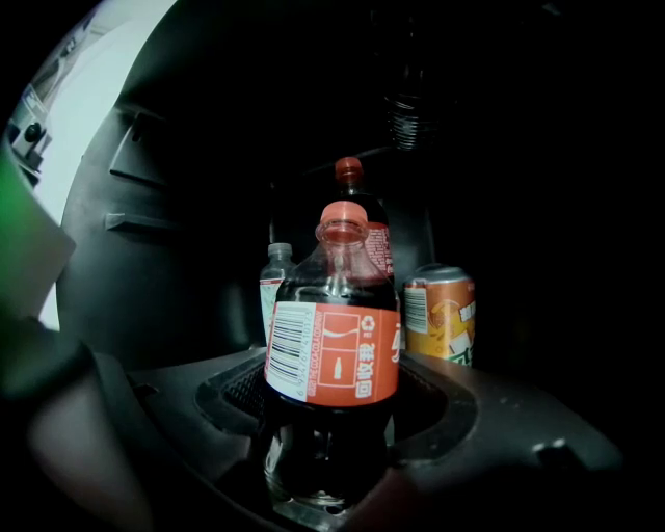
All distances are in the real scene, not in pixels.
- measured distance point column 430, row 383 to point column 414, row 328: 7.7 centimeters.
- cola bottle visible: 1.
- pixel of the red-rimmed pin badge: Not in this picture.
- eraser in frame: 0.
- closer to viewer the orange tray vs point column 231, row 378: Not in view.
- orange can visible: 1.
- measured depth of point column 317, row 321: 6.1 centimeters.
